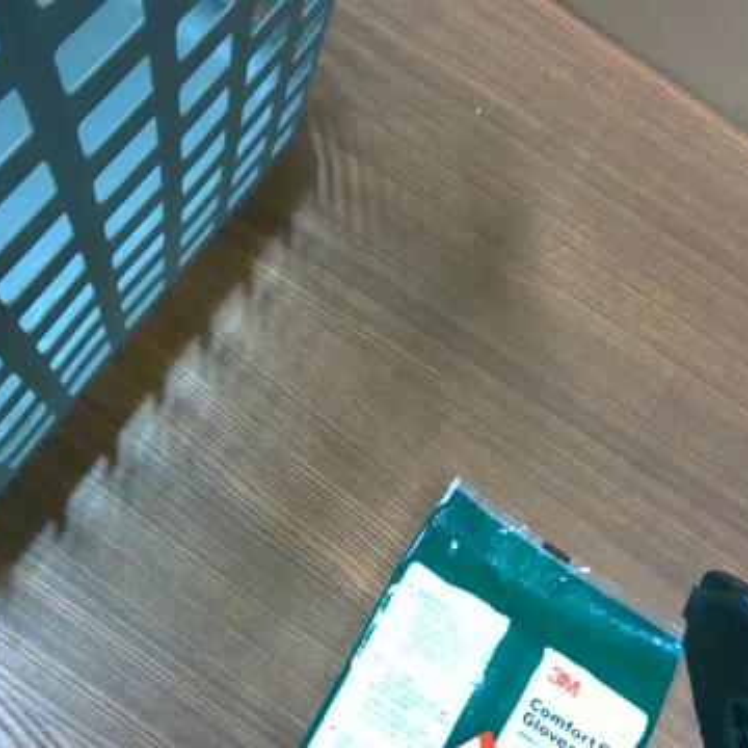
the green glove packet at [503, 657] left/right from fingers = right by 72 millimeters
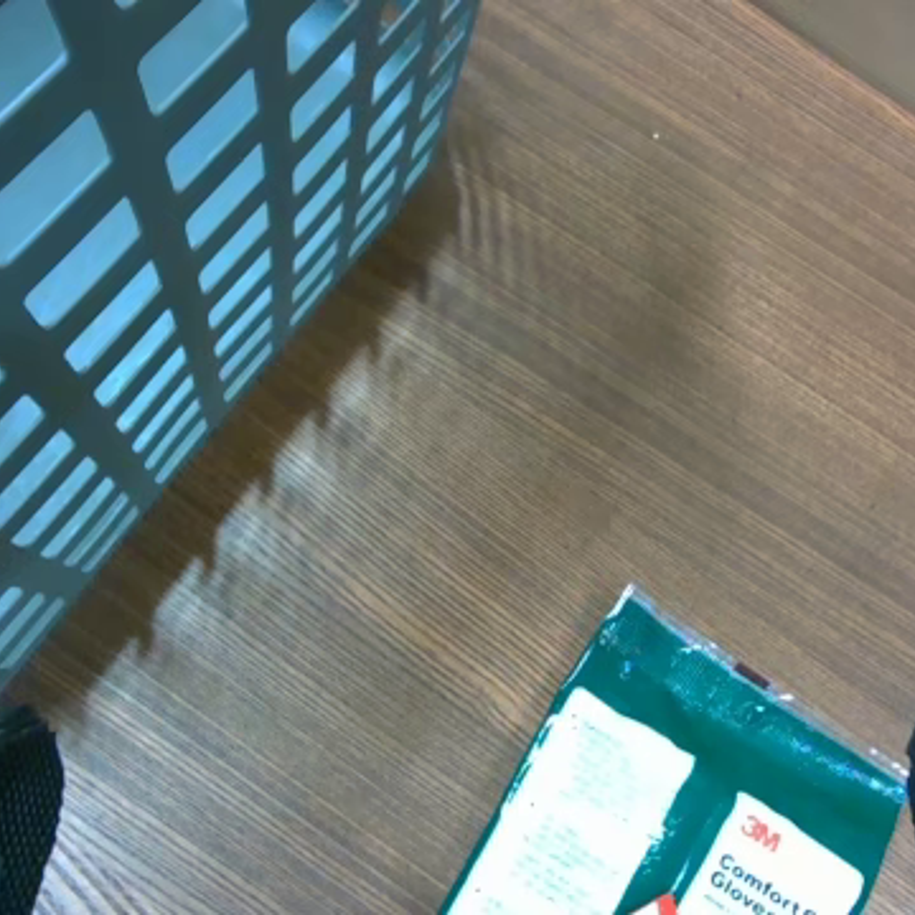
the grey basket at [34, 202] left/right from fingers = left by 71 millimeters
